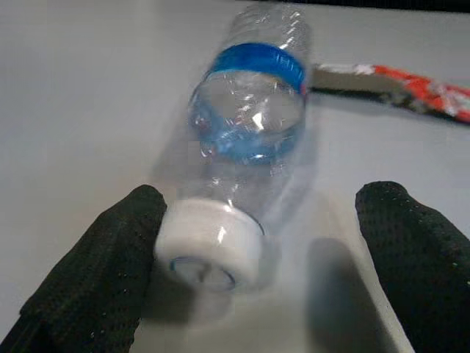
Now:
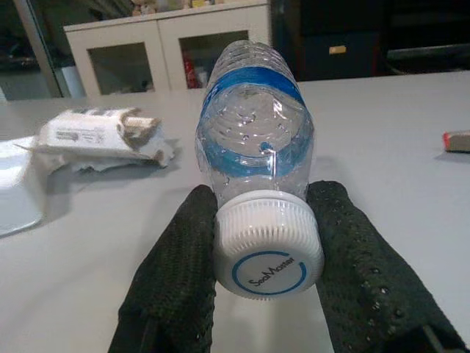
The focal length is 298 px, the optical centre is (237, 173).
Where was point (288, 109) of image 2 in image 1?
moved
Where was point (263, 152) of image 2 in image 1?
moved
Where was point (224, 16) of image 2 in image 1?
out of view
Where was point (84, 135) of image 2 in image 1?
out of view
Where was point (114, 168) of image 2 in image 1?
out of view
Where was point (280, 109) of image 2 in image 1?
moved
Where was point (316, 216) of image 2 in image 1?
on the gripper
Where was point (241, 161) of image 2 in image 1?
moved
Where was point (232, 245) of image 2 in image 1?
moved
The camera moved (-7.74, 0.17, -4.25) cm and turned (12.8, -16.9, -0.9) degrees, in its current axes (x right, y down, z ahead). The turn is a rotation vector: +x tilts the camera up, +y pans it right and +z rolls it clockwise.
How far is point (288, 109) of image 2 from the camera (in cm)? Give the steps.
In image 1: it moved, so can't triangulate
Estimated depth: about 11.0 cm
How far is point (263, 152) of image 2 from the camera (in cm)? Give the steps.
In image 1: it moved, so can't triangulate
Estimated depth: about 9.8 cm
